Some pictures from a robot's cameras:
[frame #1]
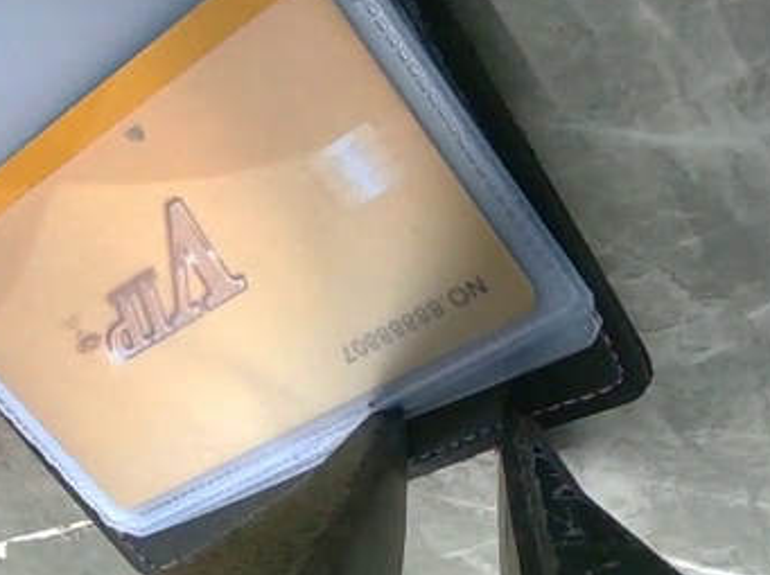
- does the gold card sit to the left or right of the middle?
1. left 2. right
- 1.
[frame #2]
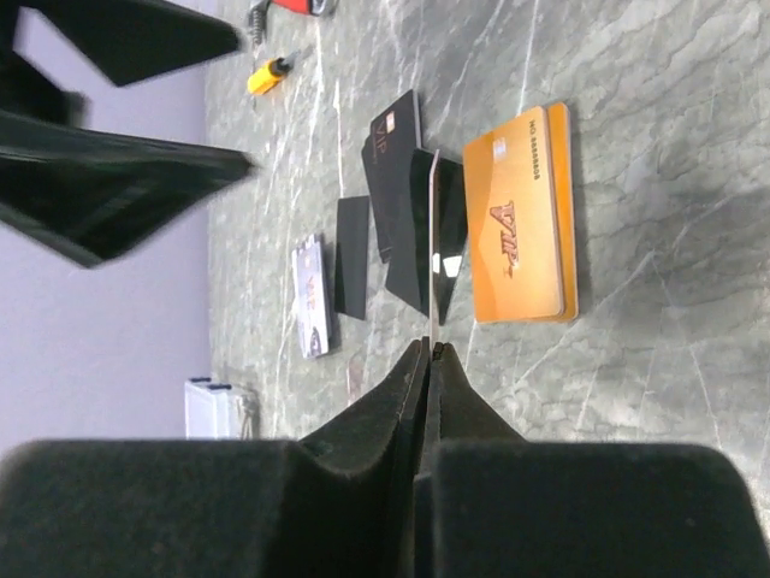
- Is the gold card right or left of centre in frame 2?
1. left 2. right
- 2.
